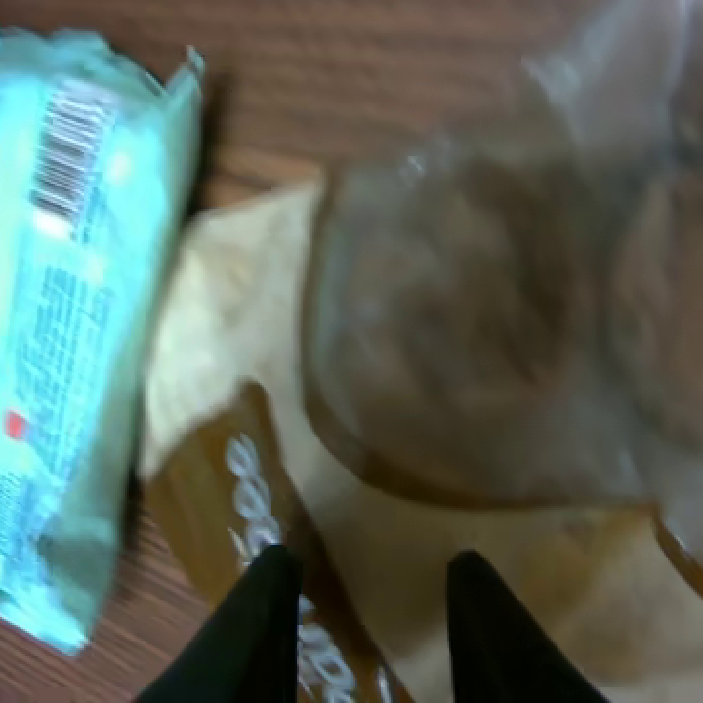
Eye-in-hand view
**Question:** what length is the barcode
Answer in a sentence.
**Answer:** It comes to about 1.1 inches.

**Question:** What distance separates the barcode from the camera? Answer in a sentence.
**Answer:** The depth is 4.7 inches.

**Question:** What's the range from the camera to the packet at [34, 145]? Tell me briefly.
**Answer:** Around 4.8 inches.

